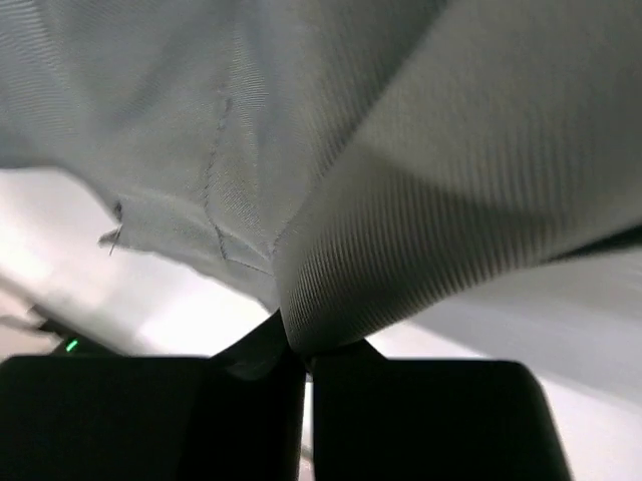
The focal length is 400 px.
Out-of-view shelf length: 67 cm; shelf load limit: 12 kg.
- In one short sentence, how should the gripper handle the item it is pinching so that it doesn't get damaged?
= Keep a firm but gentle pinch and move slowly so it doesn't snag or tear.
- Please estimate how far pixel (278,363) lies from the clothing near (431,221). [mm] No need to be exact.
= 44
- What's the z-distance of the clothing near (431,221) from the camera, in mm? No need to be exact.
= 86
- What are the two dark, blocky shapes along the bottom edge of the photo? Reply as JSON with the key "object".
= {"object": "gripper fingers"}
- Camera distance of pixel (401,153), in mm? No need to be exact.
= 87
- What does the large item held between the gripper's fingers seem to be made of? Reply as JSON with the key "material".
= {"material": "fabric"}
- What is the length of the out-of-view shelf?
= 67 cm
